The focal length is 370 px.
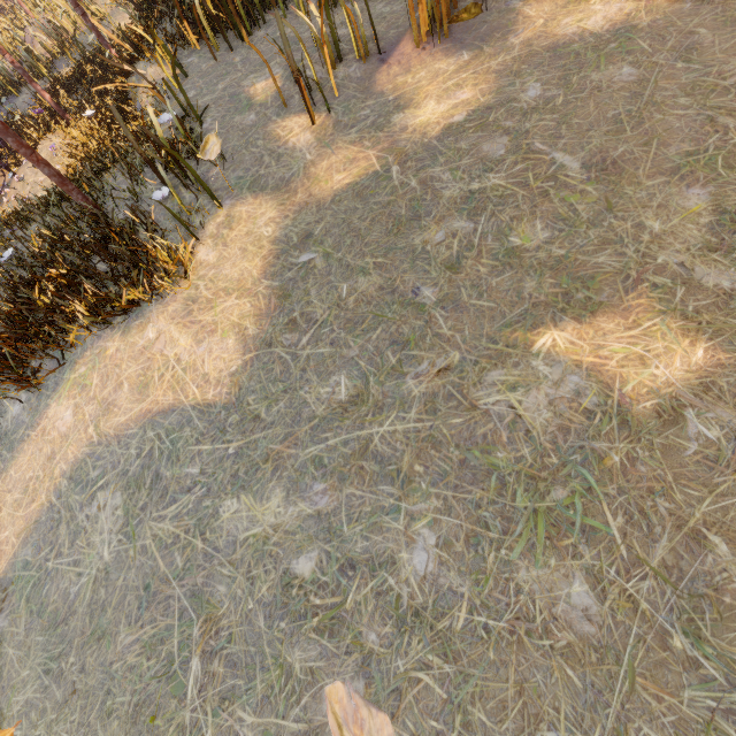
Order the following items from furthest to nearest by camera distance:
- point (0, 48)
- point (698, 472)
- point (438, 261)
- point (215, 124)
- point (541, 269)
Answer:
1. point (0, 48)
2. point (215, 124)
3. point (438, 261)
4. point (541, 269)
5. point (698, 472)

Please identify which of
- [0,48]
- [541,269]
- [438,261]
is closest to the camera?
[541,269]

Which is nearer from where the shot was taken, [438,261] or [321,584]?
[321,584]

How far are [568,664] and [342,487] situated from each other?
165cm

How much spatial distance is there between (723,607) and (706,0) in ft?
19.1

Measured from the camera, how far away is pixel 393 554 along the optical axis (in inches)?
96.8

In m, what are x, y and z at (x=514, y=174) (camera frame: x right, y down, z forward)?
(1.48, -1.95, 3.71)

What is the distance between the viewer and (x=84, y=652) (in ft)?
9.53

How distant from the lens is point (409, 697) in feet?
6.89

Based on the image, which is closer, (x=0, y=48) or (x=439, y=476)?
(x=439, y=476)

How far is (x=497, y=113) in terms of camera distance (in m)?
4.24

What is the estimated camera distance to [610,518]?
218 centimetres

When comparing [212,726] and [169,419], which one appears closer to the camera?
[212,726]

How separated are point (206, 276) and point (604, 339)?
4107 millimetres

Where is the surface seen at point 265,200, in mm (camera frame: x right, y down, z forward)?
(-1324, -2153, 4734)

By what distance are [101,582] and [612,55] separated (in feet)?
23.9

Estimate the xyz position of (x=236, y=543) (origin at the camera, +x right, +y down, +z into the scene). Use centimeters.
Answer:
(-102, 136, 286)

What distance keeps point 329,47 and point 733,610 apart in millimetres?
7529

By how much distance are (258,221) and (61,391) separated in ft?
9.97

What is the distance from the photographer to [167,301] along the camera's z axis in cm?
436

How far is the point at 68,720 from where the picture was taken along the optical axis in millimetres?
2715

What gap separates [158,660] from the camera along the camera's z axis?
267 centimetres

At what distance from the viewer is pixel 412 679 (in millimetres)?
2135
